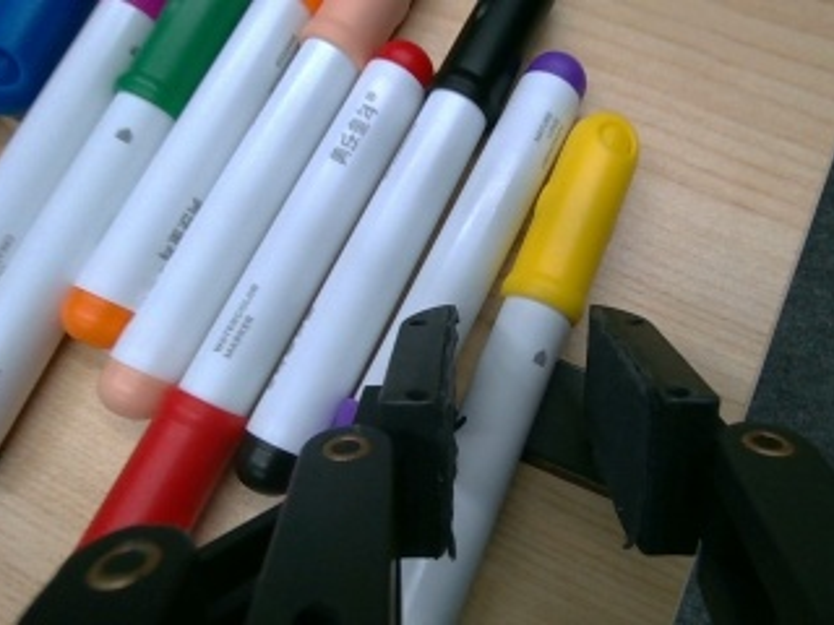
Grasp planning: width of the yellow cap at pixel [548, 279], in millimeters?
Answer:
17 millimeters.
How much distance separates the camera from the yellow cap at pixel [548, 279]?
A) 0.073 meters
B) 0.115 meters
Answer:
B)
